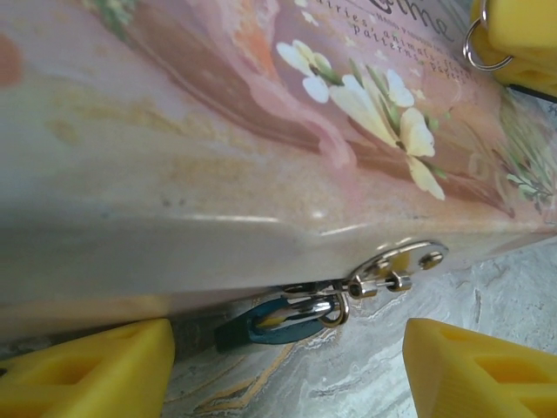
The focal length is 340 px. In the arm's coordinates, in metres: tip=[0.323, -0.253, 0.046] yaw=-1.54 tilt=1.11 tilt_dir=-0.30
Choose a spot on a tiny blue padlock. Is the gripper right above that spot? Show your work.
Tiny blue padlock: pixel (265, 324)
Going straight down, the gripper lands at: (287, 338)
Gap right in the picture ≈ -0.006 m
Gap up in the picture ≈ 0.003 m
Picture right, in the arm's axes = (cos(yaw), sin(yaw)) = (cos(-1.54), sin(-1.54)) = (0.031, -1.000)
Picture up, in the arm's axes = (-sin(yaw), cos(yaw)) = (1.000, 0.031)
Move = gap right · picture right + gap up · picture up = -0.006 · (0.031, -1.000) + 0.003 · (1.000, 0.031) = (0.003, 0.006) m
New position = tip + move = (0.323, -0.253) + (0.003, 0.006) = (0.326, -0.247) m
Length of the move = √(0.003² + 0.006²) = 0.007 m
Lined up (within 0.02 m)? 0.007 < 0.02, so yes
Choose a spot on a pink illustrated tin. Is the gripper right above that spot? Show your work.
Pink illustrated tin: pixel (218, 131)
Going straight down, the gripper lands at: (287, 338)
Gap right in the picture ≈ -0.045 m
Gap up in the picture ≈ 0.006 m
Picture right, in the arm's axes = (cos(yaw), sin(yaw)) = (cos(-1.54), sin(-1.54)) = (0.031, -1.000)
Picture up, in the arm's axes = (-sin(yaw), cos(yaw)) = (1.000, 0.031)
Move = gap right · picture right + gap up · picture up = -0.045 · (0.031, -1.000) + 0.006 · (1.000, 0.031) = (0.005, 0.045) m
New position = tip + move = (0.323, -0.253) + (0.005, 0.045) = (0.328, -0.208) m
Length of the move = √(0.005² + 0.045²) = 0.045 m
Lined up (within 0.02 m)? 0.045 ≥ 0.02, so no
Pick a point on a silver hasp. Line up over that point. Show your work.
Silver hasp: pixel (396, 266)
Going straight down, the gripper lands at: (287, 338)
Gap right in the picture ≈ -0.001 m
Gap up in the picture ≈ 0.007 m
Picture right, in the arm's axes = (cos(yaw), sin(yaw)) = (cos(-1.54), sin(-1.54)) = (0.031, -1.000)
Picture up, in the arm's axes = (-sin(yaw), cos(yaw)) = (1.000, 0.031)
Move = gap right · picture right + gap up · picture up = -0.001 · (0.031, -1.000) + 0.007 · (1.000, 0.031) = (0.007, 0.001) m
New position = tip + move = (0.323, -0.253) + (0.007, 0.001) = (0.330, -0.252) m
Length of the move = √(0.007² + 0.001²) = 0.007 m
Already lined up (within 0.02 m)? 0.007 < 0.02, so yes
